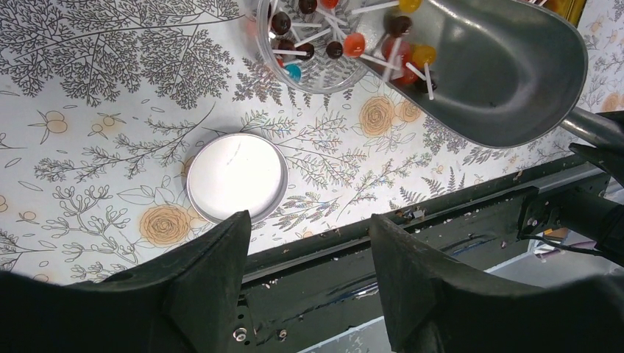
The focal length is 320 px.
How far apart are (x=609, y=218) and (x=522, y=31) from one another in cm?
39.8

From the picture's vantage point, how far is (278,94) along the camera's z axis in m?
0.263

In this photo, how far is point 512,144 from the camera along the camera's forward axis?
200 mm

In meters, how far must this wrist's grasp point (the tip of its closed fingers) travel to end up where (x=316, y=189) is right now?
0.164

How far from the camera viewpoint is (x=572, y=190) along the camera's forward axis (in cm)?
48.6

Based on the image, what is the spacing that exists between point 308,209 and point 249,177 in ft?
0.238

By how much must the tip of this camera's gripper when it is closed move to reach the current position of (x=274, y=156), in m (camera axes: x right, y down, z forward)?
(-0.032, -0.040, 0.131)

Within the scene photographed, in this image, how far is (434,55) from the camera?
0.690 ft

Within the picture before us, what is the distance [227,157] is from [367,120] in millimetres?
137

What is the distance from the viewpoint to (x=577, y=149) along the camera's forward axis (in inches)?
8.27

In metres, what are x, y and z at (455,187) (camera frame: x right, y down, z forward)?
(0.178, 0.010, 0.394)

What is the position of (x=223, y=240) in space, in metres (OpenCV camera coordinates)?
(-0.030, 0.020, 0.106)

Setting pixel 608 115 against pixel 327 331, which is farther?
pixel 327 331

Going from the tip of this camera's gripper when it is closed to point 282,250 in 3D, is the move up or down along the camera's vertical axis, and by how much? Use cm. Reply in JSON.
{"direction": "down", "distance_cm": 5.5}

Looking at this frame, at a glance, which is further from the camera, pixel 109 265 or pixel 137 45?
pixel 109 265

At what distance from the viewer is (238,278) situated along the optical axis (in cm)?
12.5

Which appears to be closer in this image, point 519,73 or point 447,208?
point 519,73

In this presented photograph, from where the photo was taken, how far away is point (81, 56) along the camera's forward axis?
0.664 ft

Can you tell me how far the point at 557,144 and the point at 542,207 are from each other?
0.096 meters

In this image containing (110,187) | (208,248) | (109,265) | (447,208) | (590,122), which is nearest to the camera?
(208,248)

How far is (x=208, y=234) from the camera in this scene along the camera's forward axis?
4.40 inches

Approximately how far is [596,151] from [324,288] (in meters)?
0.278

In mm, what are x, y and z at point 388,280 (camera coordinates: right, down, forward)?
(26, 35, 110)

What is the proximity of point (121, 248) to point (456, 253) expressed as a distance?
40.7 centimetres

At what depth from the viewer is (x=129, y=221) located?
9.96 inches

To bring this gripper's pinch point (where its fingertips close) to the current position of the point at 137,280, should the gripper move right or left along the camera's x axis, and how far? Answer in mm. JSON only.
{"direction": "left", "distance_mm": 37}

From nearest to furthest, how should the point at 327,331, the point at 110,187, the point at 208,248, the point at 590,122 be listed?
the point at 208,248 < the point at 590,122 < the point at 110,187 < the point at 327,331
